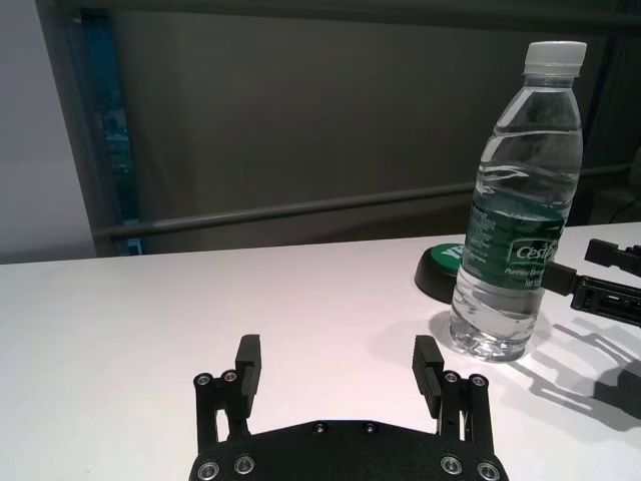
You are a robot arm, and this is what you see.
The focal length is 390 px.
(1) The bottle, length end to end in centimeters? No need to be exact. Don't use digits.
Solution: Twenty-three centimetres.
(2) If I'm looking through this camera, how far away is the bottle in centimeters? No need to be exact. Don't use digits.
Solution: Twenty-seven centimetres.
